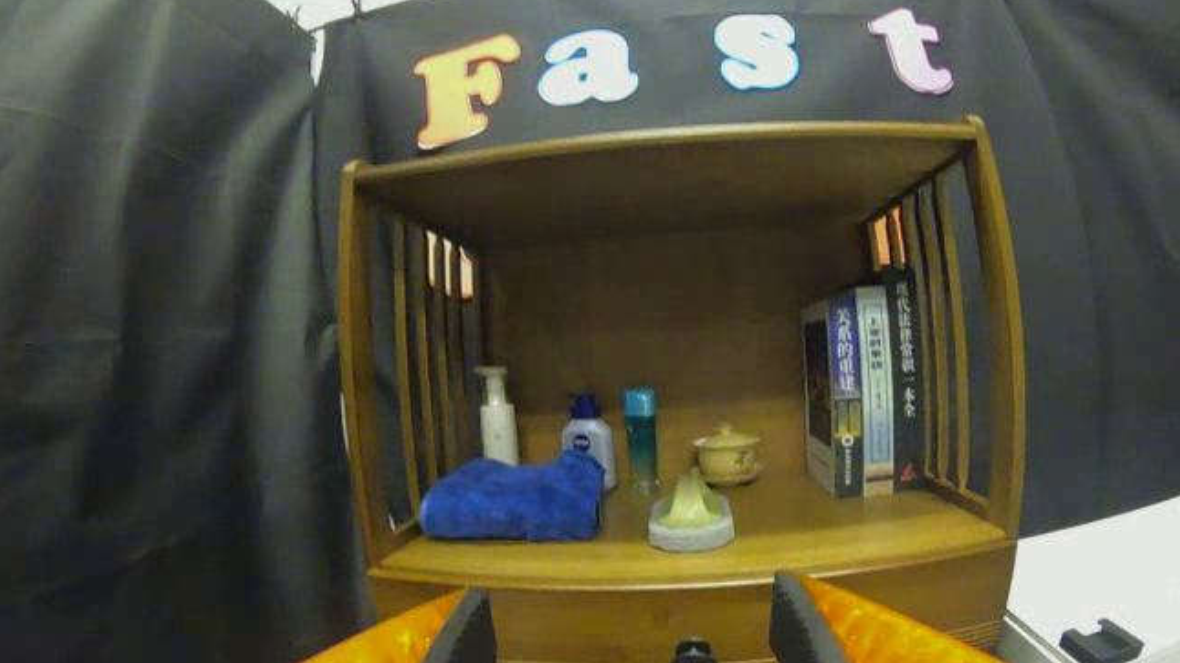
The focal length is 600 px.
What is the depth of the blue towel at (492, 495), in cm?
60.0
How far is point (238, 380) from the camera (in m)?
1.144
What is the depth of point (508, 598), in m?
0.462
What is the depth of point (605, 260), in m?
0.895
